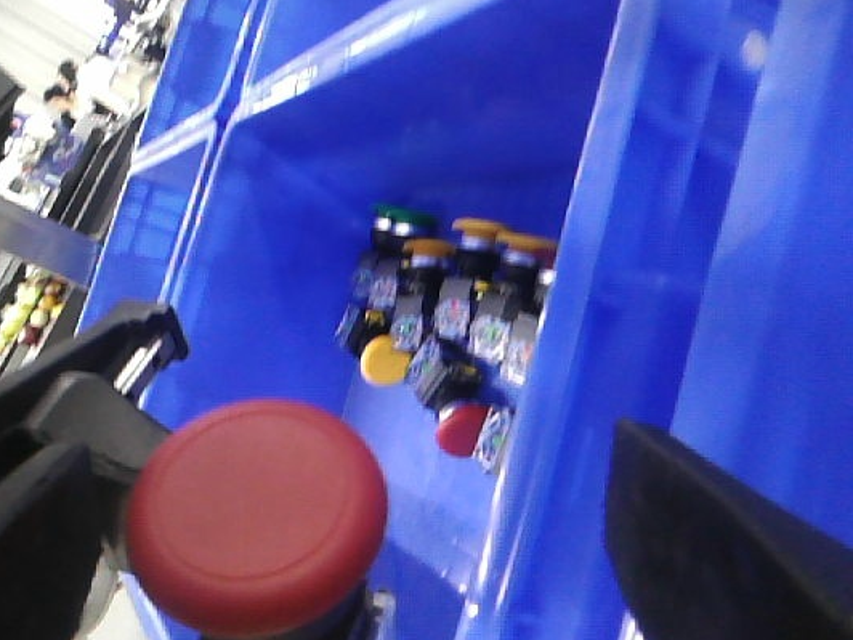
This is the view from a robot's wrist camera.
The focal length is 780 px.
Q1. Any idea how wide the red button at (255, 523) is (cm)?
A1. approximately 4.2 cm

